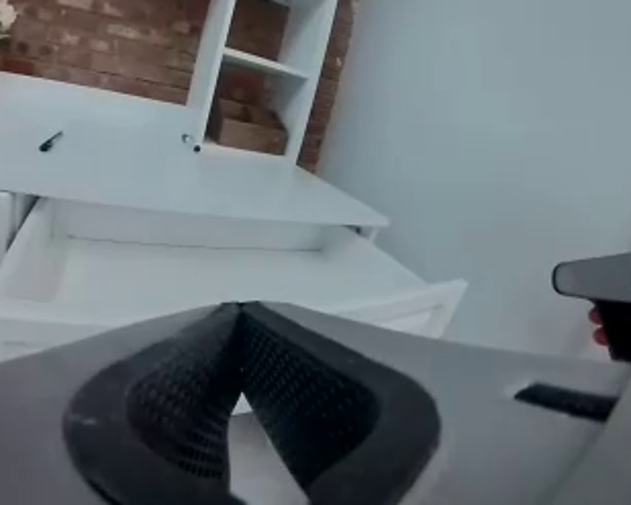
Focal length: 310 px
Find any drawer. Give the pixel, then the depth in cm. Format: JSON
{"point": [192, 268], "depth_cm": 47.1}

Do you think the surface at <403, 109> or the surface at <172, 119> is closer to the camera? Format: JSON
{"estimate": "surface at <172, 119>"}

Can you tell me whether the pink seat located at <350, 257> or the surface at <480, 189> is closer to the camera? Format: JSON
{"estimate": null}

